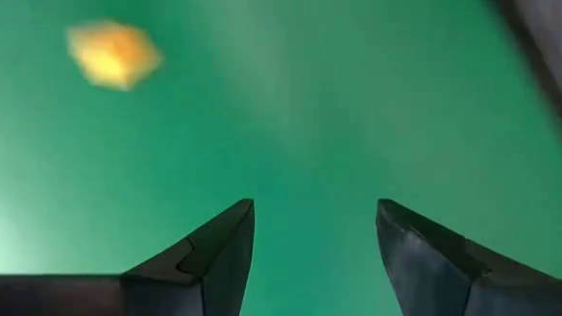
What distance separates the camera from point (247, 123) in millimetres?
226

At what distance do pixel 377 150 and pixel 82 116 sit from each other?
0.730ft

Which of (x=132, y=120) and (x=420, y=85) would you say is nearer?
(x=420, y=85)

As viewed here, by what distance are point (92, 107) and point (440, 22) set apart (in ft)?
0.845

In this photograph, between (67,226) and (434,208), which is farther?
(67,226)

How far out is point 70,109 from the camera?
24.2 cm

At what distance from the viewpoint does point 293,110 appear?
0.221 meters

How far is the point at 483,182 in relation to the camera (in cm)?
20.9

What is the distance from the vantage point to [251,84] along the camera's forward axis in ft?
0.732

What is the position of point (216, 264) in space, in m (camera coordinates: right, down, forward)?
(-0.013, 0.022, 0.065)

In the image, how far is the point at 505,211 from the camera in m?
0.209

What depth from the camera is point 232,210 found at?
0.308 ft

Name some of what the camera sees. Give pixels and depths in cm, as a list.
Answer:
- blurred yellow block [110, 54]: 23.3 cm

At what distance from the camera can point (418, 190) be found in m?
0.215

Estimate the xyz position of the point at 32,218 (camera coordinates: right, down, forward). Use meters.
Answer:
(-0.200, 0.049, 0.254)

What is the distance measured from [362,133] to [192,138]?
4.85 inches

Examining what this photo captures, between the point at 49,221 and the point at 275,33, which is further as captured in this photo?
the point at 49,221

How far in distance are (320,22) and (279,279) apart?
187mm
